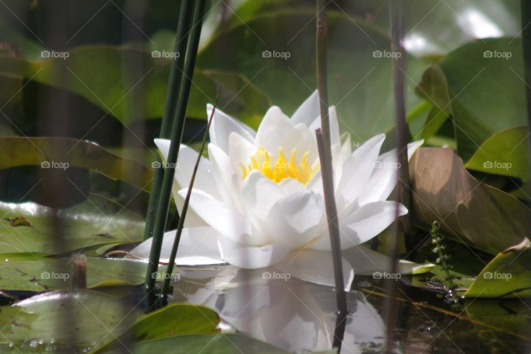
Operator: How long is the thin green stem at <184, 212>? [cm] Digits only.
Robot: 9.1
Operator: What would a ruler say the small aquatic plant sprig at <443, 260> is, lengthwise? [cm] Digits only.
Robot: 3.9
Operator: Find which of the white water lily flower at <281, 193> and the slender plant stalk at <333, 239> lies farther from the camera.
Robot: white water lily flower
